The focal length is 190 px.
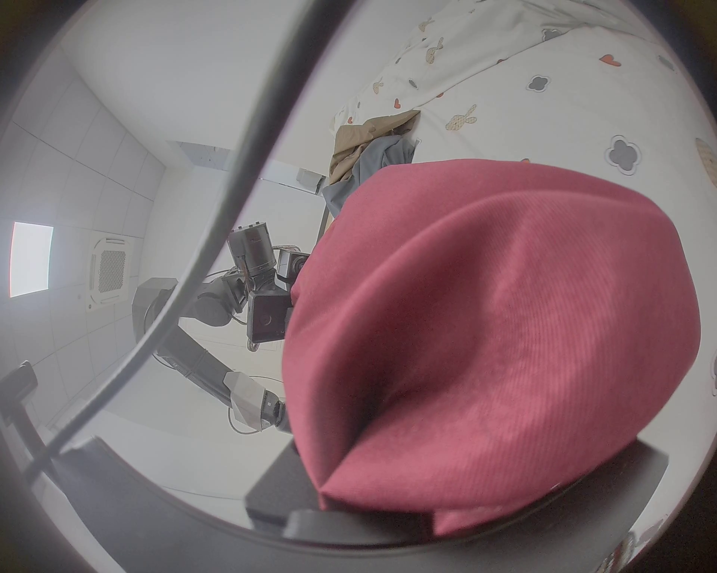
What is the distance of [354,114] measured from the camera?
79.7 centimetres

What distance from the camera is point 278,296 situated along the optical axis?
0.18 m

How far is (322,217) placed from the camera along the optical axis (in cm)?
327.6

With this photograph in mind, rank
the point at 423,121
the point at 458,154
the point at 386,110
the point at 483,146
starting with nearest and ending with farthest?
the point at 483,146, the point at 458,154, the point at 423,121, the point at 386,110

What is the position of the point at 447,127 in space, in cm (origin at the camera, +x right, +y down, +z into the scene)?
(19.9, -35.3, 32.7)

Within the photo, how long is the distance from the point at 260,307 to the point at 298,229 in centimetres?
323.3

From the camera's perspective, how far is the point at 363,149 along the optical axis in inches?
19.10

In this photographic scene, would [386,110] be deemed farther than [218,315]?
Yes

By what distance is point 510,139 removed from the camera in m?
0.20

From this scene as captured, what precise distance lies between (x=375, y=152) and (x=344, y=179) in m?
0.12

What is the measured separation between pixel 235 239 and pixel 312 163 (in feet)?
6.54

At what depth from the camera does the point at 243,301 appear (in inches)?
10.35

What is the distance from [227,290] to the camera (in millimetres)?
248

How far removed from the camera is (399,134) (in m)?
0.49

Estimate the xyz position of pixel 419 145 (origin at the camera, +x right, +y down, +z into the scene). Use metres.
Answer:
(0.157, -0.363, 0.415)

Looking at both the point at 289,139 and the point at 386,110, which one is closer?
the point at 386,110

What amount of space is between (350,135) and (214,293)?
1.863ft

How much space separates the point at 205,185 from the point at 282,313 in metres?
3.52

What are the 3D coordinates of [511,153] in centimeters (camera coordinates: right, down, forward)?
(22.4, -19.6, 20.0)

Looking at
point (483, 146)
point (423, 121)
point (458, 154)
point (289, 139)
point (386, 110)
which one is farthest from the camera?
point (289, 139)

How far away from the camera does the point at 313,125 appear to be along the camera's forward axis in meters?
1.19

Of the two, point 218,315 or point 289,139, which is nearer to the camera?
point 218,315

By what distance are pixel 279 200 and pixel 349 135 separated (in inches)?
119.67
